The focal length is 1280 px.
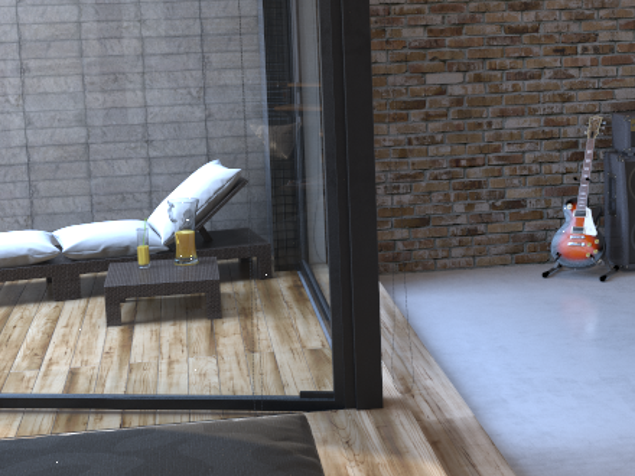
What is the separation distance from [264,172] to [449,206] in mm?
3294

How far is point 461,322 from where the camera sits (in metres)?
6.68

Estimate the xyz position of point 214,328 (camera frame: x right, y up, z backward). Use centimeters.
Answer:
(-38, -33, -484)

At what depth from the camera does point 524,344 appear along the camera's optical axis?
245 inches

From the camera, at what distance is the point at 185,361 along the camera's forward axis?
4.89m

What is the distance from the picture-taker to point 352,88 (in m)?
4.53

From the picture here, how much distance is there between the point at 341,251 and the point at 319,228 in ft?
0.40

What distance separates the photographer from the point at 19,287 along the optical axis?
4.96m

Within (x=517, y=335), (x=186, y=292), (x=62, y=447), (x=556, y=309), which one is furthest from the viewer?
(x=556, y=309)

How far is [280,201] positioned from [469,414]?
1115 mm

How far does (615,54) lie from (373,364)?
3.80 m

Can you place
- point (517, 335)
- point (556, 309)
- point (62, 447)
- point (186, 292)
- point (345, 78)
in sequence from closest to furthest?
1. point (62, 447)
2. point (345, 78)
3. point (186, 292)
4. point (517, 335)
5. point (556, 309)

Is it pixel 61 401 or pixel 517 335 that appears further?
pixel 517 335

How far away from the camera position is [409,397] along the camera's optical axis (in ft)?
17.0

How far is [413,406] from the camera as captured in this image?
5076 millimetres

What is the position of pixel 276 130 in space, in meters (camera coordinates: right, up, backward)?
(-0.15, 0.39, -4.65)

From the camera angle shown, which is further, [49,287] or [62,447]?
[49,287]

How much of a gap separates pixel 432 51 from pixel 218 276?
129 inches

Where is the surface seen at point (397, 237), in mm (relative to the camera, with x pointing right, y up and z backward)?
(492, 6, -7829)

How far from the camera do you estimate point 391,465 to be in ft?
13.8

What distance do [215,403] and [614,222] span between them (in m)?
3.66

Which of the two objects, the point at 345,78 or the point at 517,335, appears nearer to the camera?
the point at 345,78

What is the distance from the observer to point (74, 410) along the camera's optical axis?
198 inches
